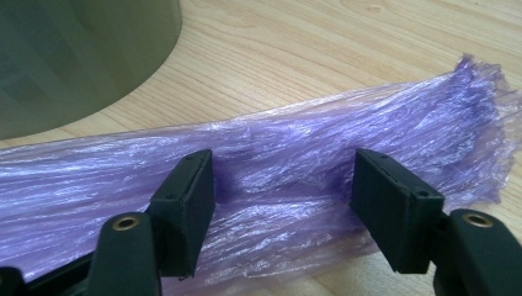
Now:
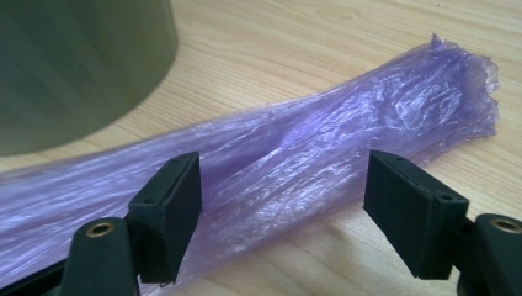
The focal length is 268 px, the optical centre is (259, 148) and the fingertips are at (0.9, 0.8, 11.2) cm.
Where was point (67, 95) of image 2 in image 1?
[41, 74]
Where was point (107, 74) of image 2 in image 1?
[94, 52]
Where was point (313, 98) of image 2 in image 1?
[334, 98]
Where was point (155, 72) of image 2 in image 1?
[154, 55]
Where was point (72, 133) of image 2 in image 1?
[48, 122]
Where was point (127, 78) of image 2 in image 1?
[119, 58]
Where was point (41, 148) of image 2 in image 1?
[9, 137]
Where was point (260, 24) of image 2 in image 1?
[277, 9]
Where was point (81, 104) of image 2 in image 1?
[60, 86]
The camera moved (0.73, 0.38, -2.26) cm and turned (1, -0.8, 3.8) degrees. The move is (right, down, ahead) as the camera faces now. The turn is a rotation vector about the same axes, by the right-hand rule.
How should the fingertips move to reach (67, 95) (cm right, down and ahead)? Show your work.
Match in image 1: (41, 74)
Lens distortion: small
With the camera's turn undone = (41, 74) rotated by (-1, 0.8, -3.8) degrees = (44, 94)
Parallax in x = 44 - 67 = -23 px
Pixels from centre = 44 - 259 = -215 px
Depth = (focal length * move right - pixels from centre * move ahead) / parallax = (268 * 0.73 - (-215) * (-2.26)) / (-23) = (195.64 - 485.9) / (-23) = -290.26 / (-23) = 12.6 cm
Right of the camera ~ -9.2 cm
Down from the camera ~ -2.5 cm
From the fingertips = (right, down, depth) - fingertips = (-9.2, -2.5, 12.6) - (0.9, 0.8, 11.2) = (-10.1, -3.3, 1.4) cm
Would closing now pinch that exact spot? no
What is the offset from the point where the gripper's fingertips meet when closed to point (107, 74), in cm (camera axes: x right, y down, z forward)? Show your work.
Match in image 1: (94, 52)
Lens distortion: small
With the camera's turn undone = (94, 52) rotated by (-1, 0.8, -3.8) degrees = (94, 69)
Parallax in x = 94 - 107 = -13 px
Pixels from centre = 94 - 259 = -165 px
Depth = (focal length * move right - pixels from centre * move ahead) / parallax = (268 * 0.73 - (-165) * (-2.26)) / (-13) = (195.64 - 372.9) / (-13) = -177.26 / (-13) = 13.6 cm
Right of the camera = (x - centre x) * depth / focal length = (107 - 259) * 13.6 / 268 = -7.7 cm
Down from the camera = (y - centre y) * depth / focal length = (74 - 148) * 13.6 / 268 = -3.8 cm
From the fingertips = (right, down, depth) - fingertips = (-7.7, -3.8, 13.6) - (0.9, 0.8, 11.2) = (-8.6, -4.6, 2.4) cm
Would closing now pinch that exact spot? no
